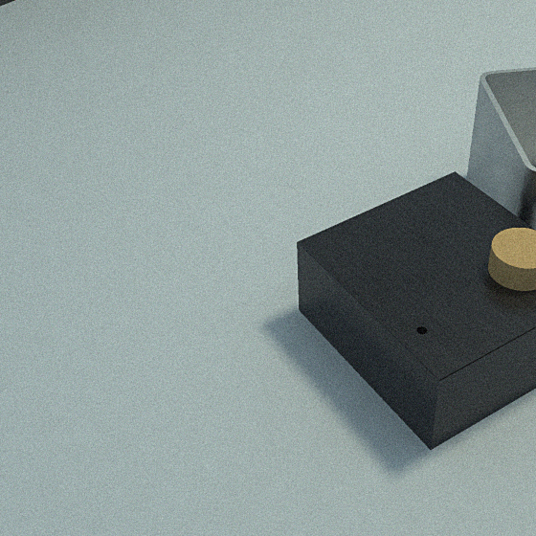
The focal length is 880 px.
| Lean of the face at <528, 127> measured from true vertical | 0° |
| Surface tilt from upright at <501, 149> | 0° |
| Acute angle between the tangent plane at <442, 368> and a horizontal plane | 0° |
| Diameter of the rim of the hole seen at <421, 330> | 5 mm |
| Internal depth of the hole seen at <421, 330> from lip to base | 5 mm |
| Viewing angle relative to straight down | 48° |
